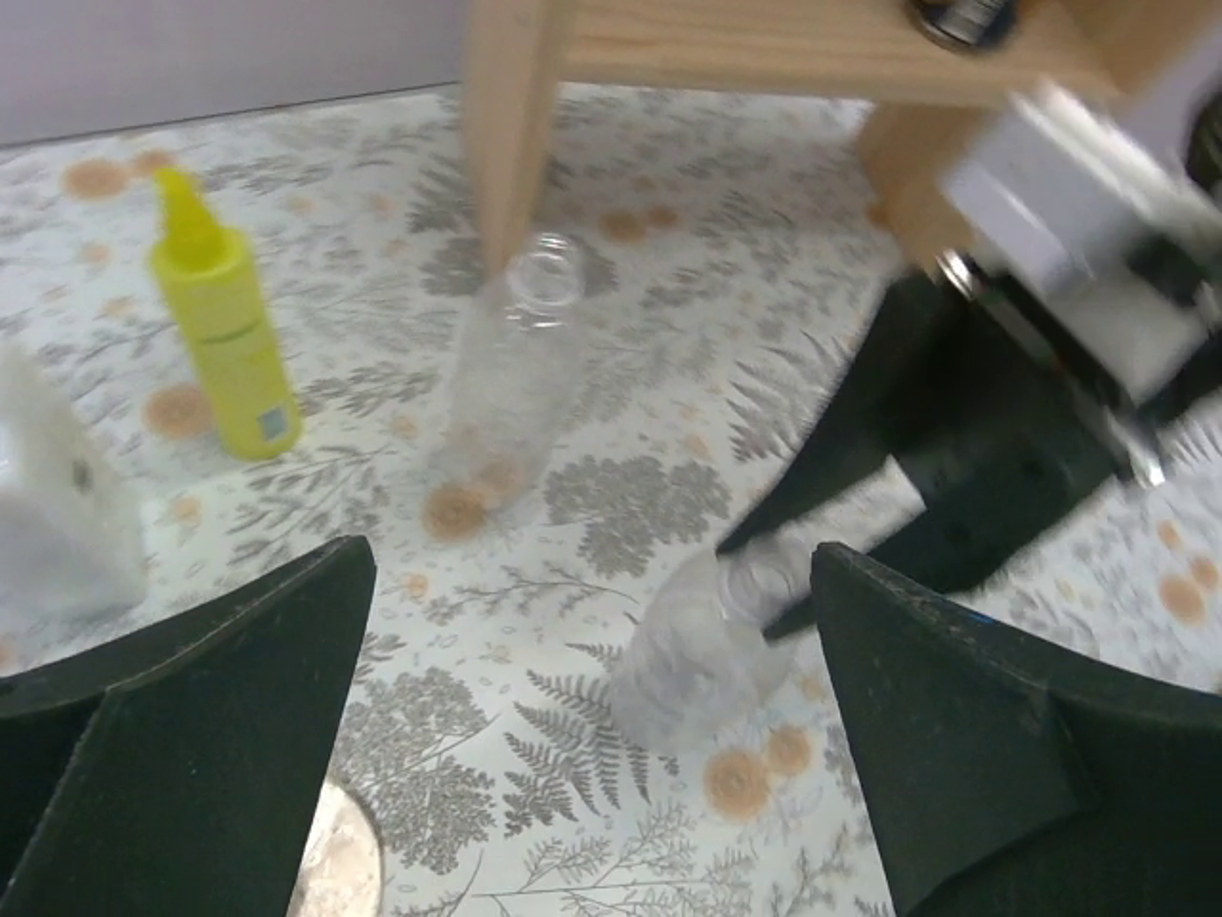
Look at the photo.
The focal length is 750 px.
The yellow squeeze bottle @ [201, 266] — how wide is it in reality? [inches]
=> about 1.5 in
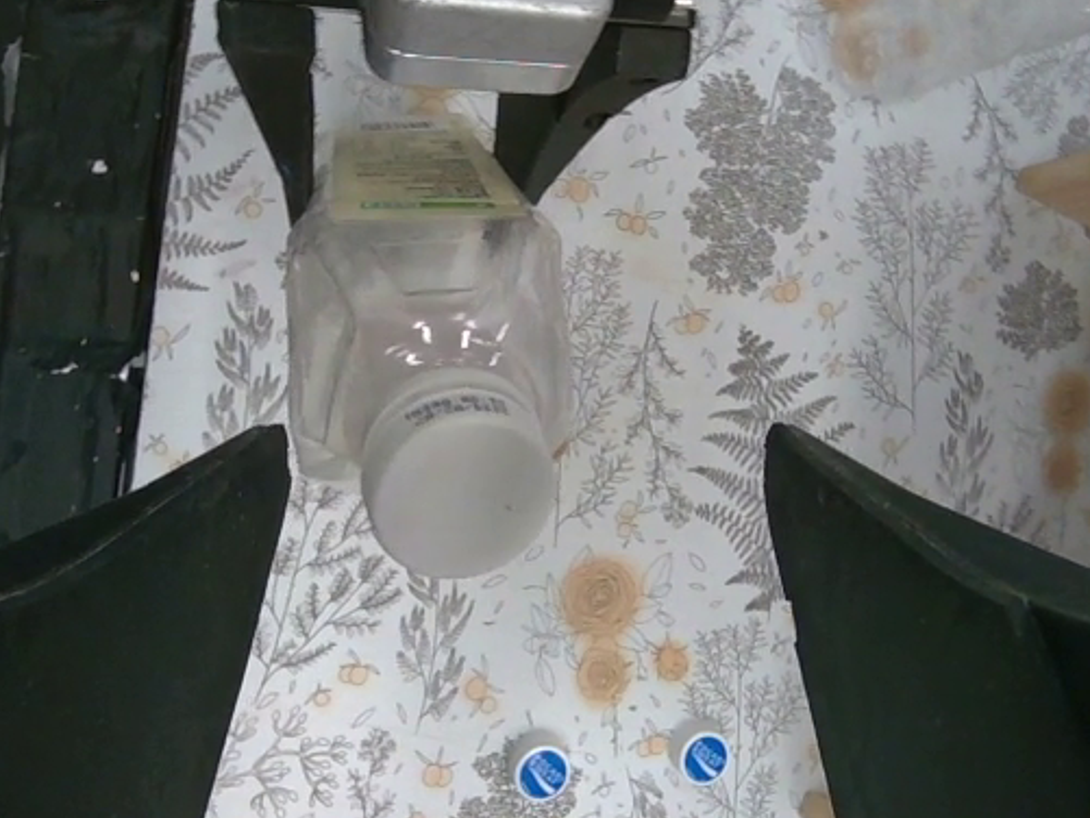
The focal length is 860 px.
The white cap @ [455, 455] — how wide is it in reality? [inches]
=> about 1.5 in
